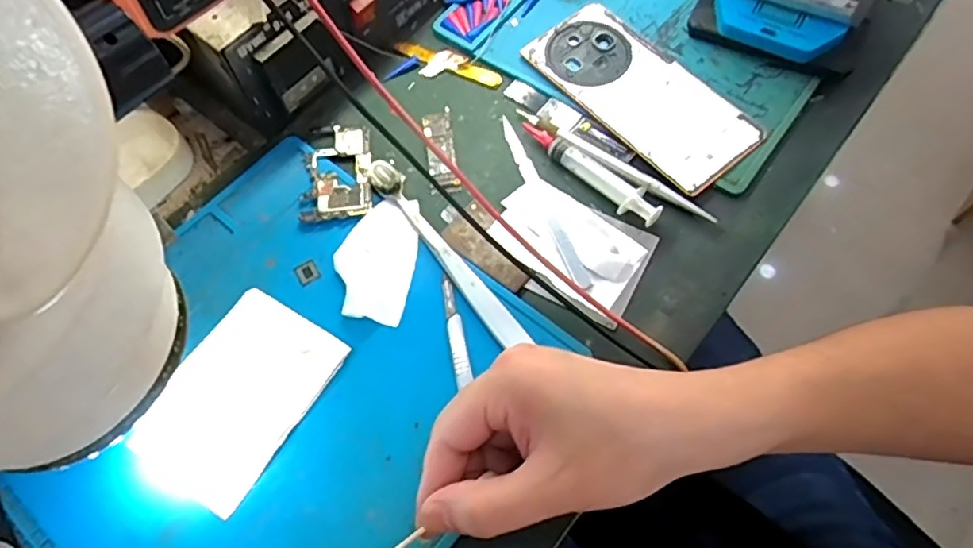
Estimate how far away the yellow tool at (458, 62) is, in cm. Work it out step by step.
Edge pixels: (397, 43), (502, 82)
Real span across the view ≈ 7.9 cm
Span in pixels = √((502 - 397)² + (82 - 43)²) = 112 px
Focal length ≈ 620 px
Depth = focal length × real span / span in pixels = 620 × 7.9 / 112 = 43.7 cm
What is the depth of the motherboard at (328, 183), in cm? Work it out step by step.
Edge pixels: (336, 125), (336, 218)
Real span across the view ≈ 6.0 cm
Span in pixels = 218 - 125 = 93 px
Depth = focal length × real span / span in pixels = 620 × 6.0 / 93 = 40.0 cm
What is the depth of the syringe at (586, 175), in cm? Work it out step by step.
Edge pixels: (524, 128), (658, 219)
Real span across the view ≈ 10.1 cm
Span in pixels = √((658 - 524)² + (219 - 128)²) = 162 px
Depth = focal length × real span / span in pixels = 620 × 10.1 / 162 = 38.7 cm
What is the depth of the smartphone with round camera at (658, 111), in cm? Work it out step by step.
Edge pixels: (559, 24), (731, 168)
Real span across the view ≈ 15.1 cm
Span in pixels = √((731 - 559)² + (168 - 24)²) = 224 px
Depth = focal length × real span / span in pixels = 620 × 15.1 / 224 = 41.8 cm
